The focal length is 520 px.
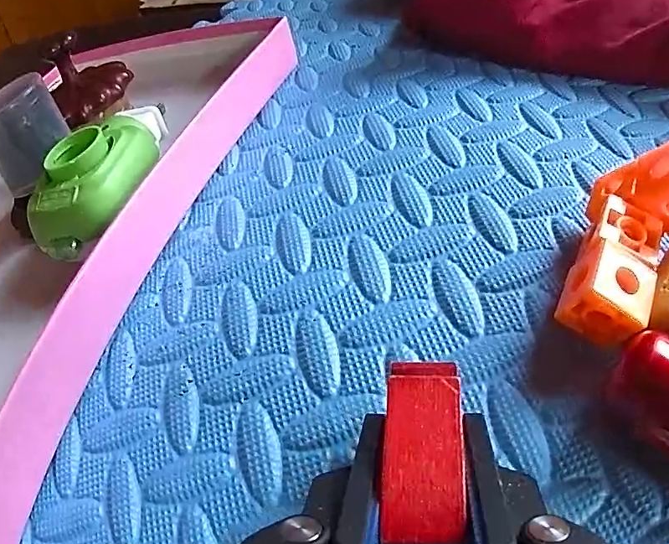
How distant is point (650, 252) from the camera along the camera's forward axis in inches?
4.88

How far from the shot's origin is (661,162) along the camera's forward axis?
0.414 feet

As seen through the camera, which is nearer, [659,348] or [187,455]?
[659,348]

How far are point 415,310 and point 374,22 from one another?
0.23 meters

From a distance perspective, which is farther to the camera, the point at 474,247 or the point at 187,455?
the point at 474,247

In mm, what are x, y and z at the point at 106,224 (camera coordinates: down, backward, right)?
(-18, -177, -85)

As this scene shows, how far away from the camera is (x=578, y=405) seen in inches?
4.83

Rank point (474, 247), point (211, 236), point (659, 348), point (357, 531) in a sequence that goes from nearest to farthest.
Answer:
point (357, 531), point (659, 348), point (474, 247), point (211, 236)

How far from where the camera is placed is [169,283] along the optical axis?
18.4 cm

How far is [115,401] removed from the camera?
0.507 feet

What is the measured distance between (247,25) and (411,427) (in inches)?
9.44

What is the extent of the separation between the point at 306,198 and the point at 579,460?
0.445 feet

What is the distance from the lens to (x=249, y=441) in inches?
5.41

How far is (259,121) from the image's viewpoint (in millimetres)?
246

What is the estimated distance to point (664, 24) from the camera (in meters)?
0.19

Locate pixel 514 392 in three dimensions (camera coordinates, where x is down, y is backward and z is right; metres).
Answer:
(0.033, -0.130, 0.048)

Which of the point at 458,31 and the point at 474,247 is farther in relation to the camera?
the point at 458,31

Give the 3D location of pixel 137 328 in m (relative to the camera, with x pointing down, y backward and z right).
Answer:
(0.019, -0.173, -0.071)

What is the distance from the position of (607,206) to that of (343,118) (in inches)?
5.27

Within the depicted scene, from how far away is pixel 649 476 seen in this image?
0.10 m

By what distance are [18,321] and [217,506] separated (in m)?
0.13

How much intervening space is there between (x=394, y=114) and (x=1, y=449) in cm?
20.3

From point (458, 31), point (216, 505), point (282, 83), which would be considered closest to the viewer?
point (216, 505)
